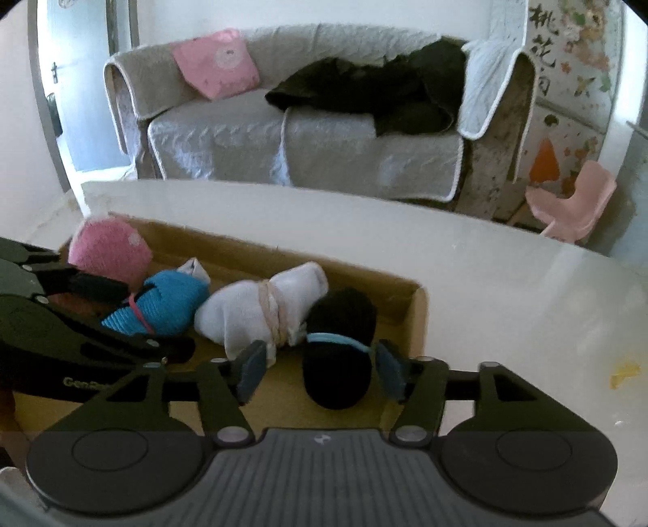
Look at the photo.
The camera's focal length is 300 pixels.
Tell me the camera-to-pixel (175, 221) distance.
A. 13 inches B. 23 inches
A
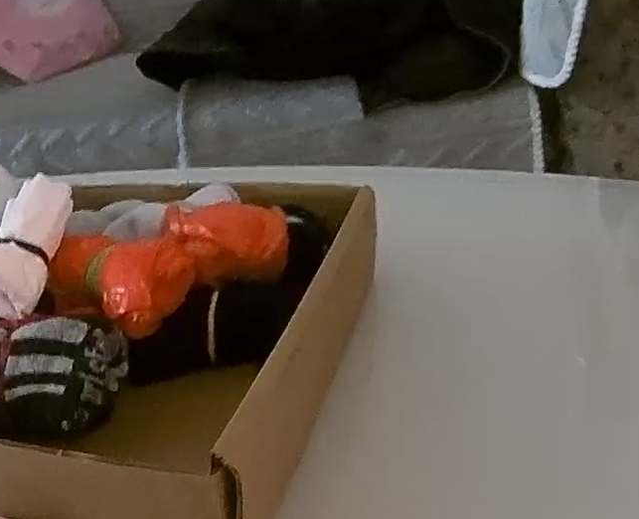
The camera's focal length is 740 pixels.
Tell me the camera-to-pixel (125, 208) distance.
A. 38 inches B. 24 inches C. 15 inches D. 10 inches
C
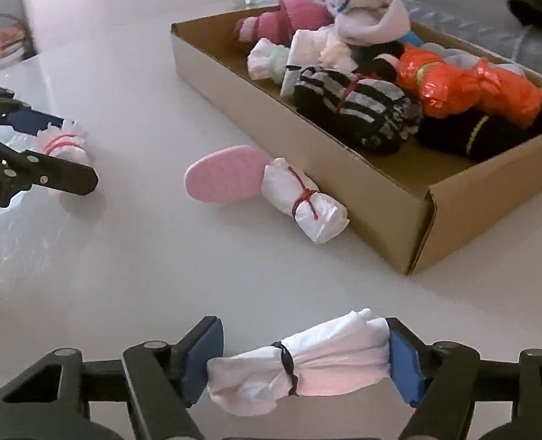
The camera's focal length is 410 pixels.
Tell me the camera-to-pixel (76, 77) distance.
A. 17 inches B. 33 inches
A
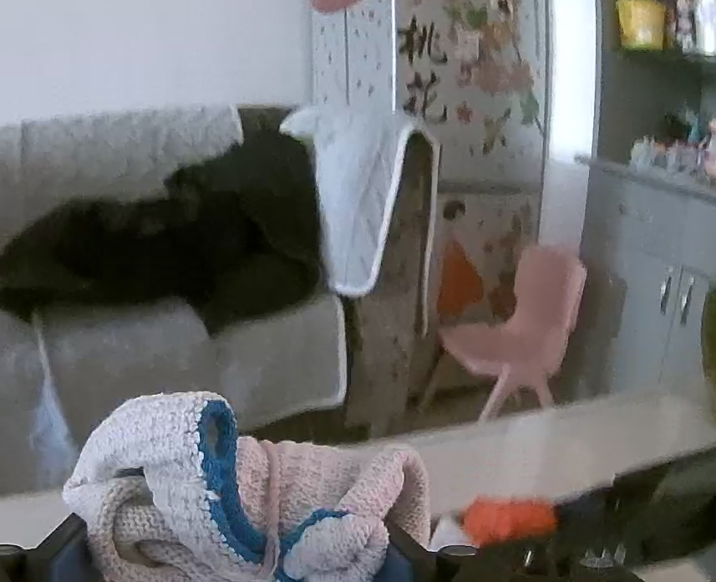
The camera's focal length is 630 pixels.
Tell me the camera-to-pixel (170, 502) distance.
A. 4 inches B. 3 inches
A
